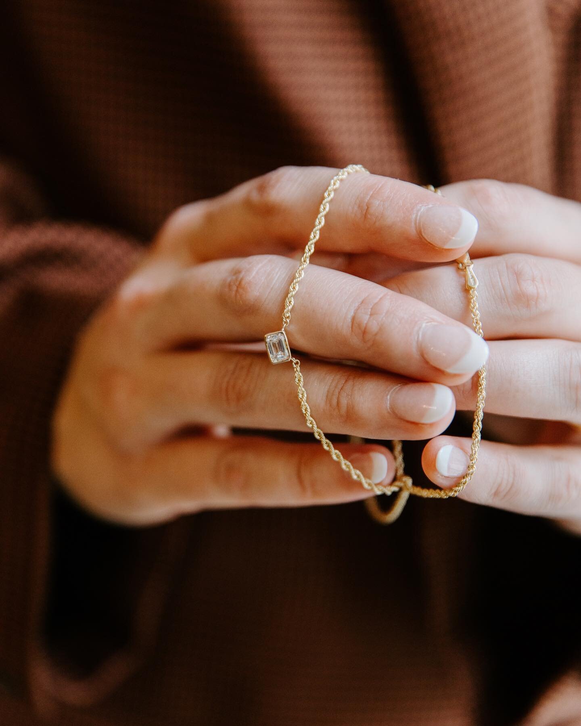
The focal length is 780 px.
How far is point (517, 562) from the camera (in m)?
0.246
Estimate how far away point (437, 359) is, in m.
0.152
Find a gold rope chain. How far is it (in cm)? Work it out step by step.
Position in the image: (285, 355)
Edges: (331, 181), (415, 495)
Size in pixels = sqrt((415 - 331)^2 + (495 - 181)^2) = 325 px
Physical size ≈ 7.2 cm
Distance = focal length * physical size / size in pixels = 780 * 7.2 / 325 = 17.3 cm
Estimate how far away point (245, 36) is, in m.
0.222
